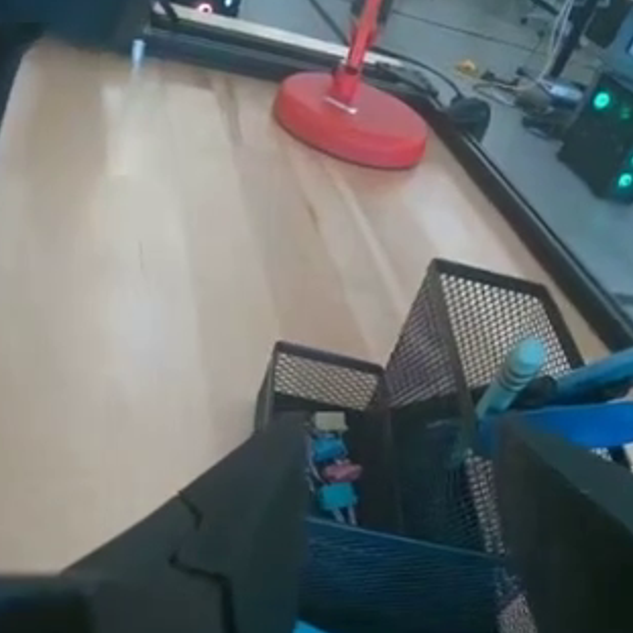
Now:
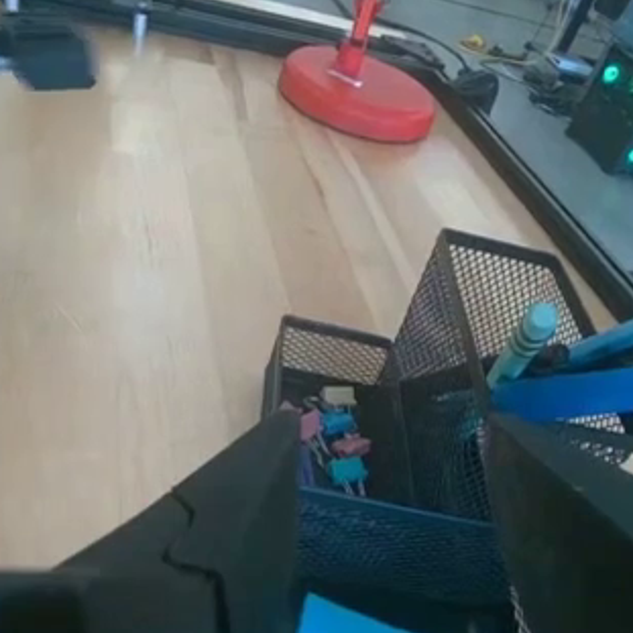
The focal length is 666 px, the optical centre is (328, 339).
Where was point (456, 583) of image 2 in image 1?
[445, 613]
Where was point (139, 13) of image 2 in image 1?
[137, 38]
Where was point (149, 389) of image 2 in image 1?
[140, 415]
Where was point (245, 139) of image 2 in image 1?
[240, 164]
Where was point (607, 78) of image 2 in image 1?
[598, 104]
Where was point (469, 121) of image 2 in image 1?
[461, 147]
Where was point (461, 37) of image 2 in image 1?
[454, 62]
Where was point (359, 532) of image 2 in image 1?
[348, 562]
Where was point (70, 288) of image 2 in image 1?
[63, 312]
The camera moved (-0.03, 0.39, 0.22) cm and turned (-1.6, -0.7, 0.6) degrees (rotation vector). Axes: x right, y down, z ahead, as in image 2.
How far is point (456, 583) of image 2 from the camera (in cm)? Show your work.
Match in image 1: (445, 613)
Lens distortion: small
With the camera's turn undone = (445, 613) rotated by (1.6, 0.7, -0.6) degrees = (455, 591)
Disparity in y = 591 - 583 = 8 px, too small to triangulate
Estimated depth ≈ 24.5 cm
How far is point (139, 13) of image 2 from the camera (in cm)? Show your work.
Match in image 1: (137, 38)
Lens distortion: small
With the camera's turn undone = (137, 38) rotated by (1.6, 0.7, -0.6) degrees = (140, 18)
Disparity in y = 18 - 13 = 5 px, too small to triangulate
Estimated depth ≈ 60.7 cm
